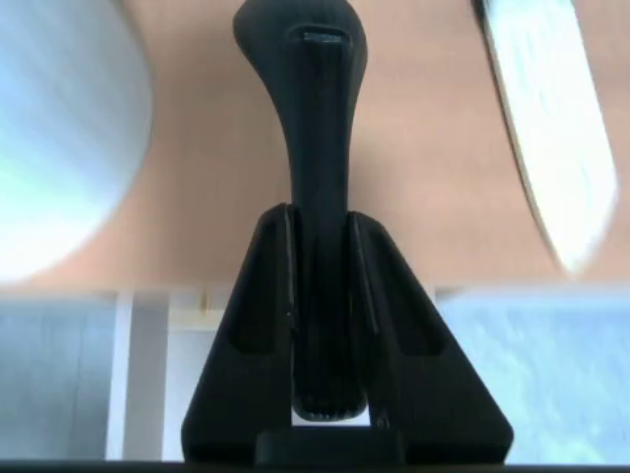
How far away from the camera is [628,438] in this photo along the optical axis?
95.0 cm

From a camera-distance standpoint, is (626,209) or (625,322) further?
(625,322)

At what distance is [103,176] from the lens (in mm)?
191

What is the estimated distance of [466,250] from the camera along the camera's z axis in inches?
9.89

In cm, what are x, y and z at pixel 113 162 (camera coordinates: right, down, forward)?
(-9.4, -3.5, 19.4)

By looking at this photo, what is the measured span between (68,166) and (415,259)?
18.0cm

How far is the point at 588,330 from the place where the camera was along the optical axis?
0.99 meters

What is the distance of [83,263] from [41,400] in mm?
972

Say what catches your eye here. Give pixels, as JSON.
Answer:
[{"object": "black handle", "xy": [314, 158]}]

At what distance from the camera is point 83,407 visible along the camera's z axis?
3.172 ft

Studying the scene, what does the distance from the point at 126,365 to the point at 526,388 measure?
2.815 ft

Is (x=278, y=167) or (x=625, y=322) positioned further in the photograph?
(x=625, y=322)

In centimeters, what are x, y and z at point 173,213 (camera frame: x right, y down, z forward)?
(-8.0, -1.3, 23.9)

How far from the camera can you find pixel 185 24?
9.60 inches

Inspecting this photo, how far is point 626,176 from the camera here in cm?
26.7

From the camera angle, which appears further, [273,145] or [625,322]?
[625,322]

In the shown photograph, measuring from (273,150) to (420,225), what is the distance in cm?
9.5

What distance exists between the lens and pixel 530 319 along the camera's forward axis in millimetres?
986
